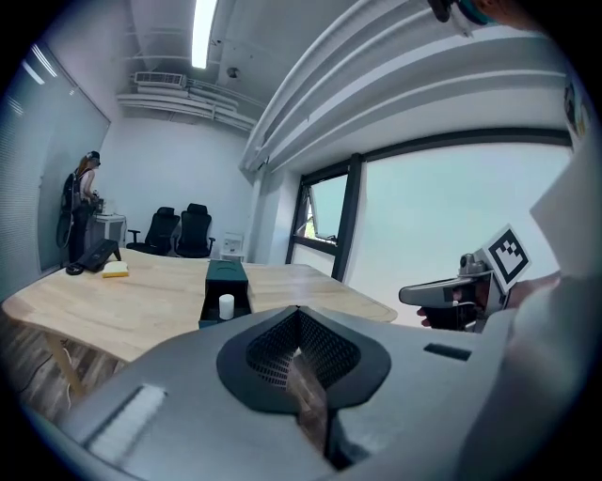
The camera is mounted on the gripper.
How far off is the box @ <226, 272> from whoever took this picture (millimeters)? 515 mm.
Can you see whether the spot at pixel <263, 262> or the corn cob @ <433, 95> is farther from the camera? I don't see any corn cob in this image.
